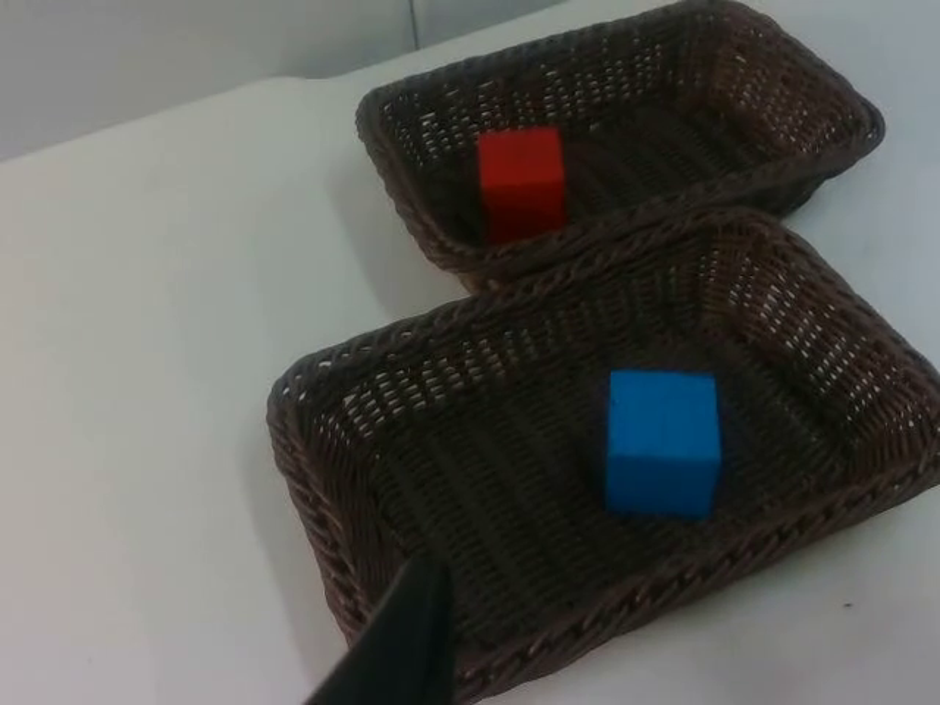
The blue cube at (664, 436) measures 49 millimetres across.
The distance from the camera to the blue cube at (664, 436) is 408 millimetres.
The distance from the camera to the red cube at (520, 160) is 536 millimetres.
